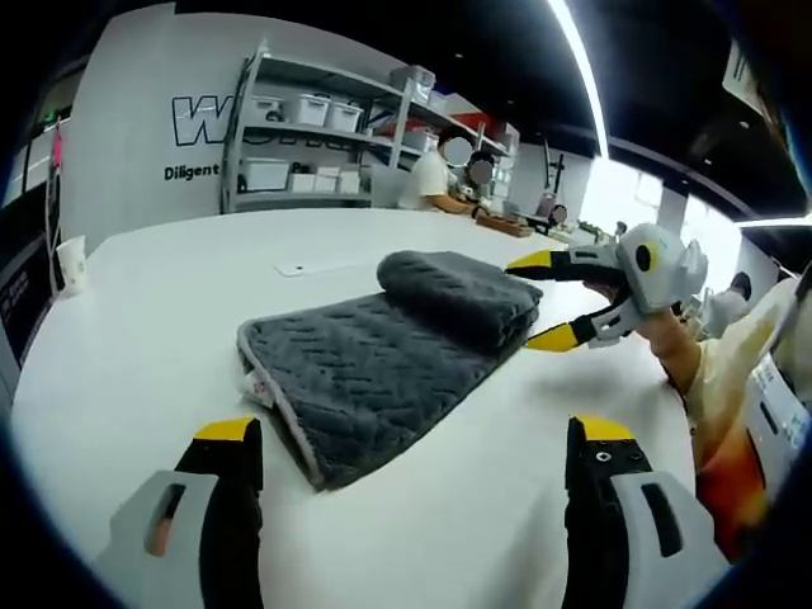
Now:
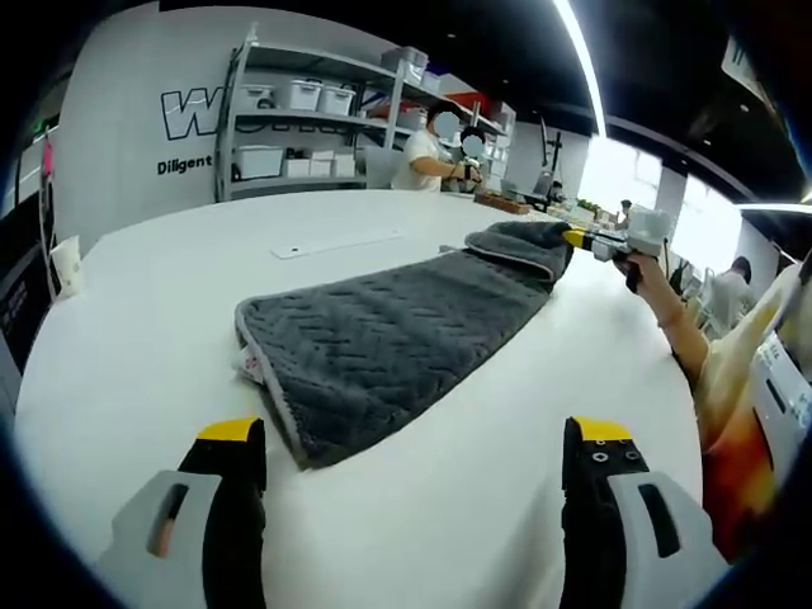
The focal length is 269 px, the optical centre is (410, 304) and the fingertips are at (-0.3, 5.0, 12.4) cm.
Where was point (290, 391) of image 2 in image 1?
[304, 417]
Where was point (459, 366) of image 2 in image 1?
[460, 387]
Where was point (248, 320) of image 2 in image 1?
[251, 343]
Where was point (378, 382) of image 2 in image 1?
[385, 405]
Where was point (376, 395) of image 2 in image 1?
[384, 417]
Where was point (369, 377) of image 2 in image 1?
[377, 400]
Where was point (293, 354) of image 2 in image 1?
[299, 378]
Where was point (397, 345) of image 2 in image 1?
[400, 368]
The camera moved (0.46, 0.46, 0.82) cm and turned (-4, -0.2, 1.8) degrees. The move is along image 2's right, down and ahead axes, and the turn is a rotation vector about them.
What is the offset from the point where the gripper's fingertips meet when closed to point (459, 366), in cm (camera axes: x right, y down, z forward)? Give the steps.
In image 1: (460, 387)
Lens distortion: small
Without the rotation = (460, 387) rotated by (4, 0.2, -1.8) degrees = (462, 365)
Disparity in x = 462 - 459 = 3 px, too small to triangulate
Depth ≈ 19.9 cm
Right of the camera = (x - centre x) × depth / focal length = (459 - 410) × 19.9 / 269 = 3.6 cm
Down from the camera = (y - centre y) × depth / focal length = (366 - 304) × 19.9 / 269 = 4.6 cm
From the fingertips = (right, down, depth) - fingertips = (3.6, 4.6, 19.9) - (-0.3, 5.0, 12.4) = (3.9, -0.4, 7.5) cm
Would the fingertips close on that exact spot? no
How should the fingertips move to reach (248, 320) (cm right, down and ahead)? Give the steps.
In image 1: (251, 343)
Lens distortion: too large to triangulate
Depth ≈ 18.3 cm
Right of the camera ≈ -12.7 cm
Down from the camera ≈ 1.3 cm
From the fingertips = (right, down, depth) - fingertips = (-12.7, 1.3, 18.3) - (-0.3, 5.0, 12.4) = (-12.4, -3.7, 5.9) cm
Would the fingertips close on that exact spot? no
